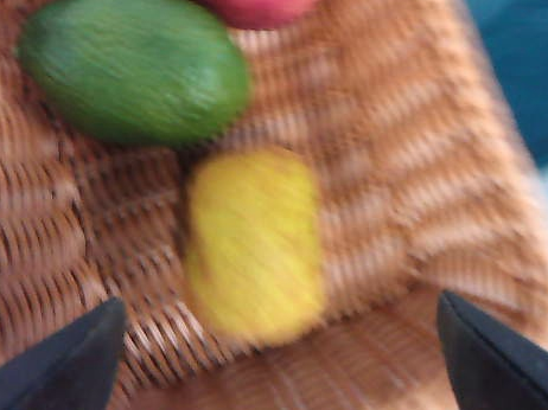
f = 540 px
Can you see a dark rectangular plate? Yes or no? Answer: No
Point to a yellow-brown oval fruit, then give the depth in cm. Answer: (253, 244), 18.5 cm
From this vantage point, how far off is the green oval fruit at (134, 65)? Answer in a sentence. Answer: It's roughly 18.4 cm from the lens.
